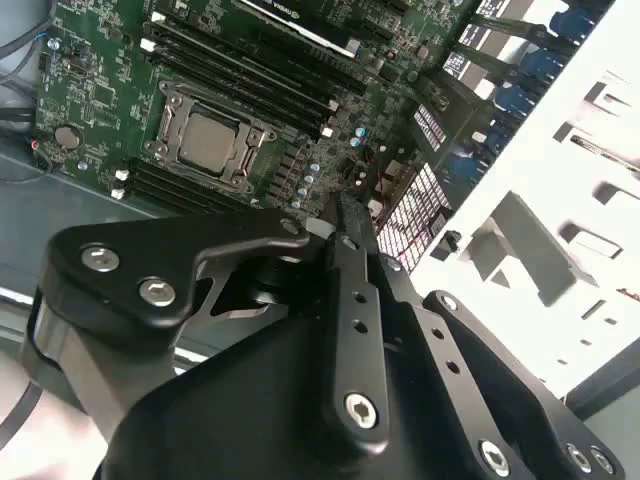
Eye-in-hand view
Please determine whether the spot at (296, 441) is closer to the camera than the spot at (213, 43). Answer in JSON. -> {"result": true}
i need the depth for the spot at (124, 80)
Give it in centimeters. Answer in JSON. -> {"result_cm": 31.9}
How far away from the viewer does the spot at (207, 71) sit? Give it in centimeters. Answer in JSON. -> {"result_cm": 31.1}
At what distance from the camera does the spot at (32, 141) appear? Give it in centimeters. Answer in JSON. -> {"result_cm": 34.6}
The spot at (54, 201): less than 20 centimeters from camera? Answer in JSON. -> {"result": false}
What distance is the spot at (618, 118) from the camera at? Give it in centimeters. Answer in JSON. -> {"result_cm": 33.1}
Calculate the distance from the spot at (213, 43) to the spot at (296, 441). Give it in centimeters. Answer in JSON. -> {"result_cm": 30.9}
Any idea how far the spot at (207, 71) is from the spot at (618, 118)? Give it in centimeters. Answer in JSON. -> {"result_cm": 34.3}
